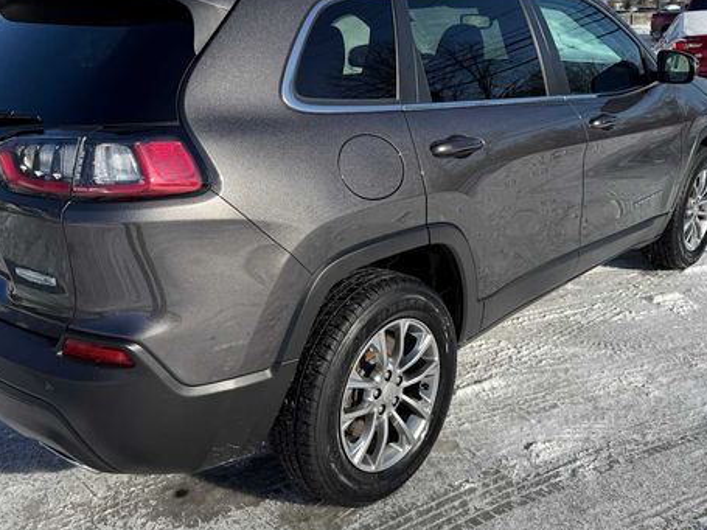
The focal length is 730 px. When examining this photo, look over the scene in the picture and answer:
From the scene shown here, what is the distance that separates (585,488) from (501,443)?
0.36m

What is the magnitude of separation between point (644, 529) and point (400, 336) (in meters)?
0.98

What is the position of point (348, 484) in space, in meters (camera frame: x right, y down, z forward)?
(-0.02, 0.70, 2.38)

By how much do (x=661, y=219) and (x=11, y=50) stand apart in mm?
3379

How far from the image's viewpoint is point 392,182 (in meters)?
2.30

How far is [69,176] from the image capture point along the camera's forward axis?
71.4 inches

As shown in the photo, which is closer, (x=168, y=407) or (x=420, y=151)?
(x=168, y=407)

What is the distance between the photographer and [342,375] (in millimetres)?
2241

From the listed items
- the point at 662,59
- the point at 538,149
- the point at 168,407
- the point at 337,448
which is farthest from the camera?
the point at 662,59

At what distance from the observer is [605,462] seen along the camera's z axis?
2722mm

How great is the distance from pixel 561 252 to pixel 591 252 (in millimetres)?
305

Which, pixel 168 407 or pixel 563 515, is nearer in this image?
pixel 168 407

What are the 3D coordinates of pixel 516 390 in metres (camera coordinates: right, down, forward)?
(0.71, 0.55, 3.22)

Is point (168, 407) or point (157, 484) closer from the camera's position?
point (168, 407)

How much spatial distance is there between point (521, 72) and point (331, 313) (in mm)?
1401

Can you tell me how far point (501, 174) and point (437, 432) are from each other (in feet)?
3.23

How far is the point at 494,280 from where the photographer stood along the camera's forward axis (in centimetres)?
288

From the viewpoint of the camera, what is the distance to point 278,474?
2687 millimetres

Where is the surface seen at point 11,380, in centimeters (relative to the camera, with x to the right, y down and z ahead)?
(-94, 32, 200)

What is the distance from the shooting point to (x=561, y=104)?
3104 mm

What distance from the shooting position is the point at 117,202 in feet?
5.91

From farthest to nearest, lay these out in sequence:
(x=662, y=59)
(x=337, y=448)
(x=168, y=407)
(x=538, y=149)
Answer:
1. (x=662, y=59)
2. (x=538, y=149)
3. (x=337, y=448)
4. (x=168, y=407)

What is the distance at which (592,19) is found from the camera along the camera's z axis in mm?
3582
